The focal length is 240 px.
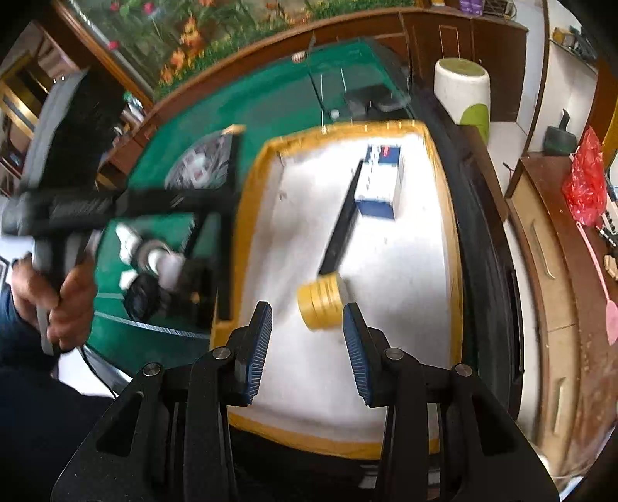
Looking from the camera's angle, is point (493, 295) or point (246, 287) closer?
point (493, 295)

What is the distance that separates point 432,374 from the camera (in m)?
0.065

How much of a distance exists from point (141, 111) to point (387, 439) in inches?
76.38

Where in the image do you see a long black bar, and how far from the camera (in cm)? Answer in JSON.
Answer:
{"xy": [342, 228], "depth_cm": 22.4}

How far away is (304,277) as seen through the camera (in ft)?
0.738

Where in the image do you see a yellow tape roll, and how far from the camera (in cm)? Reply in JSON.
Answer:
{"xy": [321, 301], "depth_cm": 17.6}

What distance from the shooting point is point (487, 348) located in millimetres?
137

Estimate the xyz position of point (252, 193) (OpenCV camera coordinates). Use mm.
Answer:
(-58, -65, 249)

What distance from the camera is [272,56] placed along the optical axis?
0.957m

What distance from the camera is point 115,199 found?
0.266 feet

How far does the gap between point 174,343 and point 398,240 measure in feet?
0.956

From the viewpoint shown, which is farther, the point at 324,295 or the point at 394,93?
the point at 394,93

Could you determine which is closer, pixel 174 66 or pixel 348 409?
pixel 348 409

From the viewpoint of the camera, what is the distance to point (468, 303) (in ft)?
0.524

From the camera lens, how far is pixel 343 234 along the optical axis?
22.1 centimetres

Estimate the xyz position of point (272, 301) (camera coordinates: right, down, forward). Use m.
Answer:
(-0.033, 0.047, 0.229)

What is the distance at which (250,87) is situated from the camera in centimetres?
50.9

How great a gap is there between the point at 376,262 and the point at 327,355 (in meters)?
0.090

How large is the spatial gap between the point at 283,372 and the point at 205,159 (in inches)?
15.82
